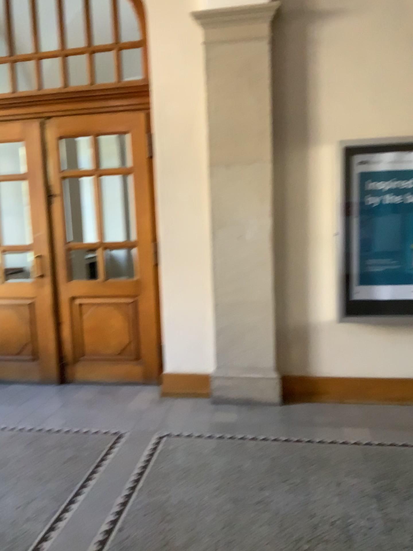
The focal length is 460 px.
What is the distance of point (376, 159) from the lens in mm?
3680

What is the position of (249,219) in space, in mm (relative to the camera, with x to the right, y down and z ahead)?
(374, -424, 3920)

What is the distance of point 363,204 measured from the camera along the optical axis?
3764mm

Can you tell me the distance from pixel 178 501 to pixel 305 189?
257 cm

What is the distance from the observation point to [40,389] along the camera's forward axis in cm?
456

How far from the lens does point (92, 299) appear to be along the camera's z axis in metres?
4.56

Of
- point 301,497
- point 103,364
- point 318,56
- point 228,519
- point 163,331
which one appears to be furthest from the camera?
point 103,364

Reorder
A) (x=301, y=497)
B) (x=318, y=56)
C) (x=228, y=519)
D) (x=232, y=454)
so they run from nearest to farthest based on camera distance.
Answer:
(x=228, y=519), (x=301, y=497), (x=232, y=454), (x=318, y=56)

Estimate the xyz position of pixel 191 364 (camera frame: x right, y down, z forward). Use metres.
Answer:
(-0.13, 0.86, 4.22)

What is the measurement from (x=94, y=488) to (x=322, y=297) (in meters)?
2.28

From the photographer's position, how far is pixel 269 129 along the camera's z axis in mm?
3881

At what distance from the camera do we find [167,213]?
4109mm

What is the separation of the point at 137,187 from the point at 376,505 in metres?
3.20

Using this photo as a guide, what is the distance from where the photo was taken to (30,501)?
2.72m

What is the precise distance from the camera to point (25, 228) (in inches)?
181

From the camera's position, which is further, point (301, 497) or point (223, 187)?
point (223, 187)

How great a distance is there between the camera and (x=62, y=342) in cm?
466

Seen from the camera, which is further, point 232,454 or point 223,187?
point 223,187

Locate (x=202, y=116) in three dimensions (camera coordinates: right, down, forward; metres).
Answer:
(-0.03, -1.28, 3.86)

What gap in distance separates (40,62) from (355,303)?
143 inches

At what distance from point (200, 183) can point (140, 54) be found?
55.8 inches

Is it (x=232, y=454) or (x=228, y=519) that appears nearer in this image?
(x=228, y=519)

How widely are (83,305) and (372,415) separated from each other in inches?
111
